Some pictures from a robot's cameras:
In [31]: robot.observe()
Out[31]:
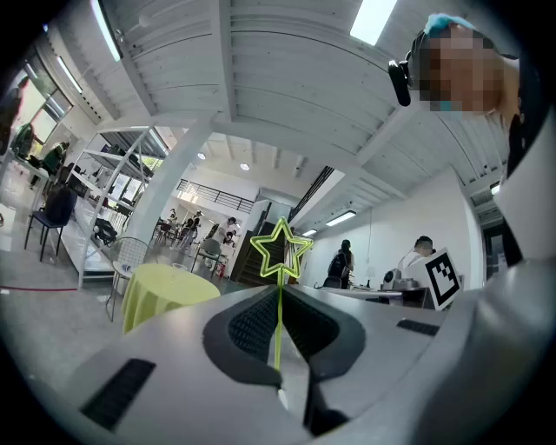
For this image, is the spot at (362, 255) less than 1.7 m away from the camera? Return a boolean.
false
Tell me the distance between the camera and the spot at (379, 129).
I'd say 1.18 m.
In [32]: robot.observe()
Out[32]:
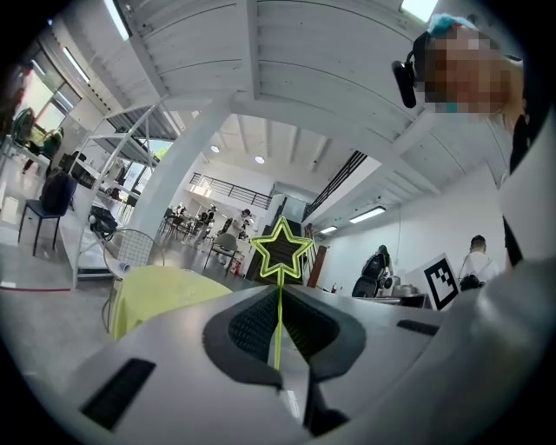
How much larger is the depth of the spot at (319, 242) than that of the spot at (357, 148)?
Approximately 3.79 m.
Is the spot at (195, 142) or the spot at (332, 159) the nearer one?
Going with the spot at (195, 142).
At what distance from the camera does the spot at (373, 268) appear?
It's about 1.74 m away.
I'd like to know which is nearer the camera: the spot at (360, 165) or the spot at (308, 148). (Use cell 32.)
Pretty sure it's the spot at (360, 165).
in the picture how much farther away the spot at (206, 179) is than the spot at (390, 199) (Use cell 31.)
Just about 4.88 m.
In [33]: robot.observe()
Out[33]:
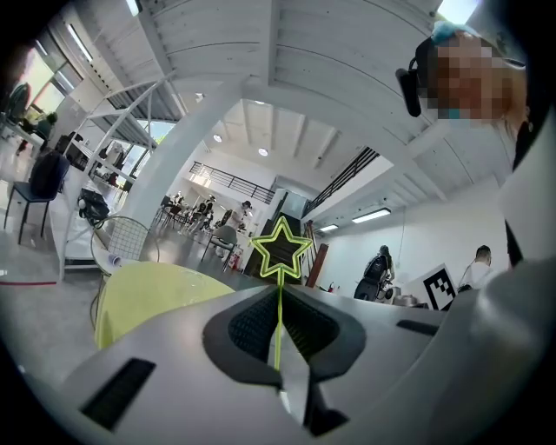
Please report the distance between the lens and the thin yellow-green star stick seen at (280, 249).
It's 3.92 m away.
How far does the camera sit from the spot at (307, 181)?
Its depth is about 7.11 m.
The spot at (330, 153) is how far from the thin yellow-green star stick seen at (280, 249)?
I get 5.29 m.
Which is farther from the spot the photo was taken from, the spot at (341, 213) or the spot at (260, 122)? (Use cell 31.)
It would be the spot at (341, 213).
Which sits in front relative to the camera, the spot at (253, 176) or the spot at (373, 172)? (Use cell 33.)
I'd say the spot at (373, 172).
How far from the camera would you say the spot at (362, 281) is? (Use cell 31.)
Somewhere near 2.29 m.
